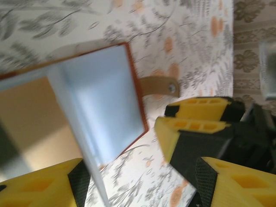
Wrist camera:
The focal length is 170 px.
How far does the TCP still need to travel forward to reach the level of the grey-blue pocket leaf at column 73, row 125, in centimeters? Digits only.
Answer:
4.0
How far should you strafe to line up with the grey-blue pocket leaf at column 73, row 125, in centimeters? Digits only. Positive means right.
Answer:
-5.3
